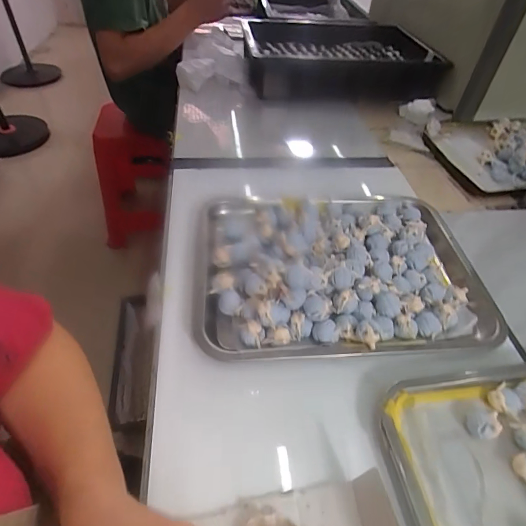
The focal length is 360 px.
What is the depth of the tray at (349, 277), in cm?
45.1
